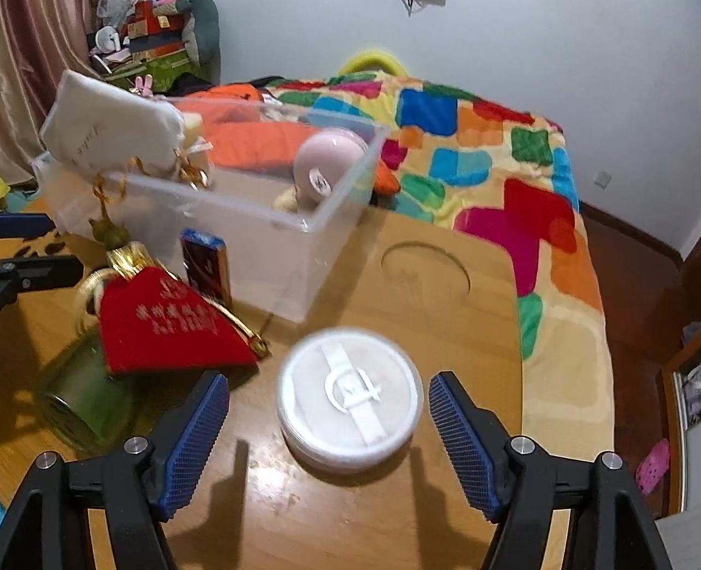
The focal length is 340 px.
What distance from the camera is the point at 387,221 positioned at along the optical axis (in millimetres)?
282

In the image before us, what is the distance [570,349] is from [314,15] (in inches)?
67.13

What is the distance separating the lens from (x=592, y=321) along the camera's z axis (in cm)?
38.0

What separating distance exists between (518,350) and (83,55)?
2181 millimetres

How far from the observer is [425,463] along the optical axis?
0.146m

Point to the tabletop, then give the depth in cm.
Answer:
[333, 541], 11.5 cm

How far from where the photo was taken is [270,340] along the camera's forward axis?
0.603 feet

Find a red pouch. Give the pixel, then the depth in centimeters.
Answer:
(169, 320), 14.1 centimeters

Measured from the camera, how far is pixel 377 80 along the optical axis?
0.807 m

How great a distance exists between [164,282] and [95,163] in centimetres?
10.0

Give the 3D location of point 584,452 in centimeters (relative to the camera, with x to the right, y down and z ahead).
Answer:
(25.3, 17.3, 26.0)

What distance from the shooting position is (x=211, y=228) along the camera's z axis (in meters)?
0.160

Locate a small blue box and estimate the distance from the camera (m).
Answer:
(206, 268), 0.171 m

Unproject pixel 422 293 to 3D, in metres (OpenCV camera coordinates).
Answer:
(0.050, 0.006, 0.229)

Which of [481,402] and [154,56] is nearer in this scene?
[481,402]

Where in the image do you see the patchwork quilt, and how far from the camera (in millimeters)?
[485,149], 611 millimeters

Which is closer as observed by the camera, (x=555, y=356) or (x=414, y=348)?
(x=414, y=348)

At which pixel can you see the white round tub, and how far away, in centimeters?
(350, 398), 13.6 centimeters

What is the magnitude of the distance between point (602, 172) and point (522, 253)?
1558 mm

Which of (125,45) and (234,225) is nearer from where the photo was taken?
(234,225)

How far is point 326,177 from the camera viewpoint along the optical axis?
0.796 feet

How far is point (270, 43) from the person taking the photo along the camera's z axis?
1.394 meters
